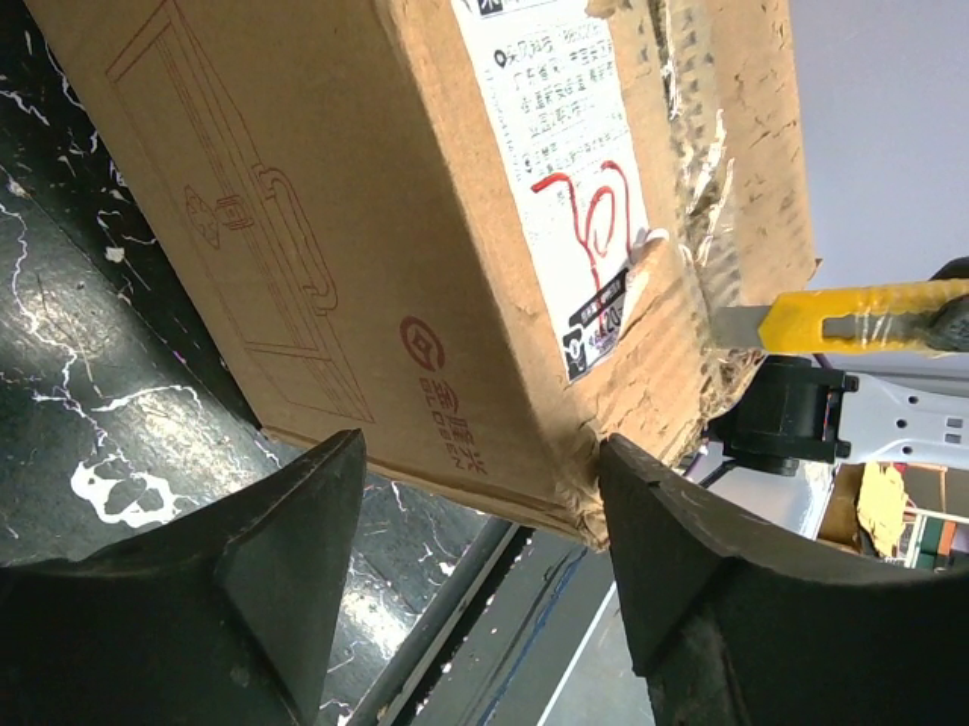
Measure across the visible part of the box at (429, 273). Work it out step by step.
Physical size ≈ 25.4 cm
Edges: (179, 273), (810, 273)
Apparent size = 810 − 179 = 631 px
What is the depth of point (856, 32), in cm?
51.7
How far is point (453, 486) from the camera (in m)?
0.179
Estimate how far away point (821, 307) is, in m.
0.177
